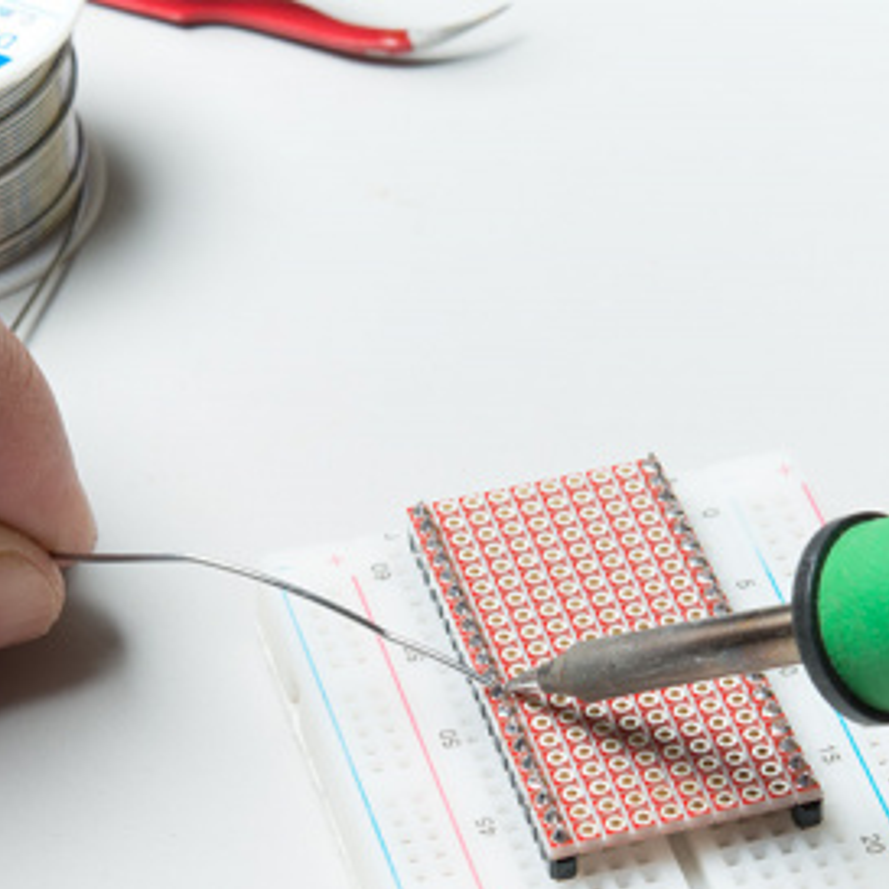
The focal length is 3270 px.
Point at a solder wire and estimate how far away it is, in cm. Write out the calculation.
Location: (284, 587)
Opposite edges: (56, 551), (506, 685)
Apparent size = sqrt((506 - 56)^2 + (685 - 551)^2) = 470 px
Physical size: about 5.0 cm
Distance = focal length * physical size / apparent size = 3270 * 5.0 / 470 = 34.8 cm
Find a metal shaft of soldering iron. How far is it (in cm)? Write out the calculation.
Location: (665, 656)
Opposite edges: (509, 685), (792, 636)
Apparent size = sqrt((792 - 509)^2 + (685 - 636)^2) = 287 px
Physical size: about 2.7 cm
Distance = focal length * physical size / apparent size = 3270 * 2.7 / 287 = 30.8 cm
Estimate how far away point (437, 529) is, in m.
0.342
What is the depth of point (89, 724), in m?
0.339
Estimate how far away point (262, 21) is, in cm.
41.3
